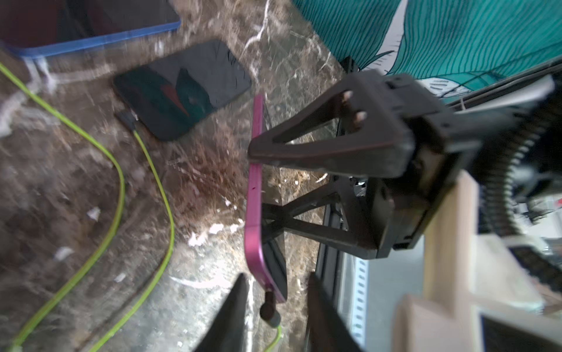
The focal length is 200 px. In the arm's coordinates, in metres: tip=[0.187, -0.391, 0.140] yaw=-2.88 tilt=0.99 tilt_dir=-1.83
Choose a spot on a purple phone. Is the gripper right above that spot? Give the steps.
Purple phone: pixel (264, 272)
Spot straight below the gripper: (269, 280)
Error right in the image: about -0.007 m
Error up in the image: about 0.004 m
Image right, in the arm's axes = (cos(yaw), sin(yaw)) = (cos(-2.88), sin(-2.88)) = (-0.966, -0.259)
Image up, in the arm's axes = (-sin(yaw), cos(yaw)) = (0.259, -0.966)
Move = error right * image right + error up * image up = -0.007 * (-0.966, -0.259) + 0.004 * (0.259, -0.966) = (0.008, -0.002) m
New position = tip + move = (0.187, -0.391) + (0.008, -0.002) = (0.195, -0.393) m
Distance to move = sqrt(0.008^2 + (-0.002)^2) = 0.008 m
Lined up (within 0.02 m)? 0.008 < 0.02, so yes
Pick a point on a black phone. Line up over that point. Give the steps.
Black phone: pixel (172, 91)
Spot straight below the gripper: (269, 280)
Error right in the image: about -0.049 m
Error up in the image: about 0.159 m
Image right, in the arm's axes = (cos(yaw), sin(yaw)) = (cos(-2.88), sin(-2.88)) = (-0.966, -0.259)
Image up, in the arm's axes = (-sin(yaw), cos(yaw)) = (0.259, -0.966)
Move = error right * image right + error up * image up = -0.049 * (-0.966, -0.259) + 0.159 * (0.259, -0.966) = (0.089, -0.141) m
New position = tip + move = (0.187, -0.391) + (0.089, -0.141) = (0.276, -0.532) m
Distance to move = sqrt(0.089^2 + (-0.141)^2) = 0.167 m
Lined up to begin with (within 0.02 m)? 0.167 >= 0.02, so no
